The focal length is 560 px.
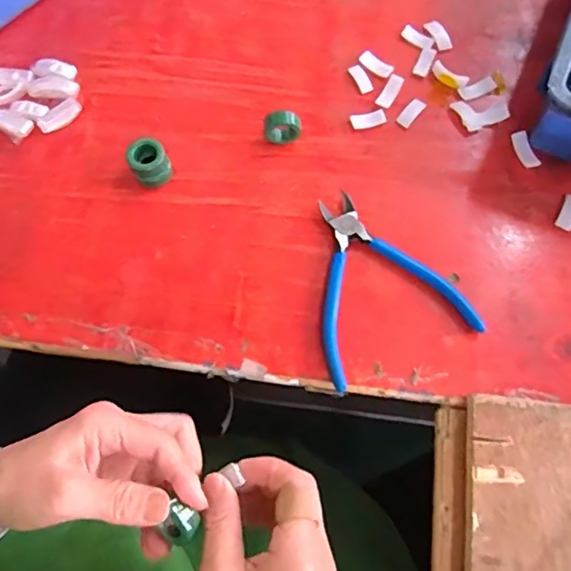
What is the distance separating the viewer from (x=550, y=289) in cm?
44.0

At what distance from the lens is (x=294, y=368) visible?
0.417 m

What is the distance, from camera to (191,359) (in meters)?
0.417

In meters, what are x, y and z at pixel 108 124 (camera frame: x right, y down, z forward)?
(-0.156, -0.142, 0.486)

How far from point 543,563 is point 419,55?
0.414 m

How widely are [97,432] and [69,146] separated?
0.874 feet

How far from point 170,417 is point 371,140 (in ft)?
0.926

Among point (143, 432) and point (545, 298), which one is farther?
point (545, 298)

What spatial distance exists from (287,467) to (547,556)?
0.589 feet

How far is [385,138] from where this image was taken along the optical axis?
0.484 meters

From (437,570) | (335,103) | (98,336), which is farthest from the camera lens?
(335,103)

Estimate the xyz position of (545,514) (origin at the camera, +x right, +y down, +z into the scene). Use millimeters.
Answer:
(168, 148, 375)

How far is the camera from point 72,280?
0.438 metres

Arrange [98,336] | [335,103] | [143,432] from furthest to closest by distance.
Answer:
[335,103] → [98,336] → [143,432]

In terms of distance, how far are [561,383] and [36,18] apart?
0.553 m

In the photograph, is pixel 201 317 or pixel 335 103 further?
pixel 335 103

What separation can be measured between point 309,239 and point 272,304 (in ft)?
0.199

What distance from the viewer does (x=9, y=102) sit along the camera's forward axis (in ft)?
1.564

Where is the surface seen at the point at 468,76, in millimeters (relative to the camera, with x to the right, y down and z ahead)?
(163, -187, 502)

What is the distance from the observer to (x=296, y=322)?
1.407 feet

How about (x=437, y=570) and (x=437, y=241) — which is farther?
(x=437, y=241)

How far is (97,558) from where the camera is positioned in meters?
0.403

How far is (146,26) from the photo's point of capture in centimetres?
51.5
